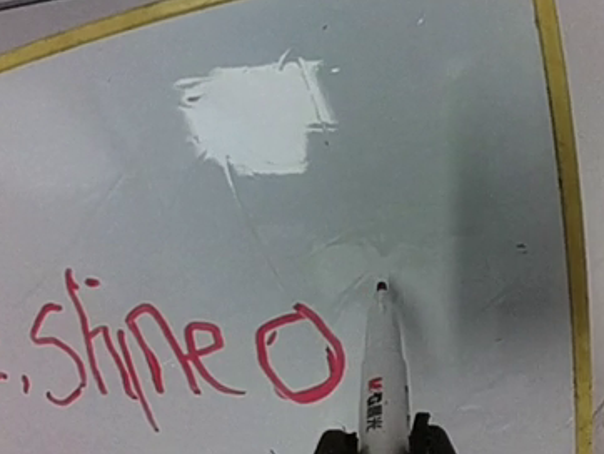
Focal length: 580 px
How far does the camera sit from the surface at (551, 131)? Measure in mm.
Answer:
It's roughly 143 mm from the lens.
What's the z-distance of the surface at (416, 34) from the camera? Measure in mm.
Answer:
Looks like 140 mm.
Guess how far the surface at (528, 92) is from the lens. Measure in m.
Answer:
Around 0.141 m.
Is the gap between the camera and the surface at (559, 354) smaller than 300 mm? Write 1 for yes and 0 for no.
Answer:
1
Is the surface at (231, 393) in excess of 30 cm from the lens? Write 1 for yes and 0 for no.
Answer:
0
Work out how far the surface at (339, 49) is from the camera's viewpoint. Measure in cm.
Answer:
Somewhere near 14.5 cm.
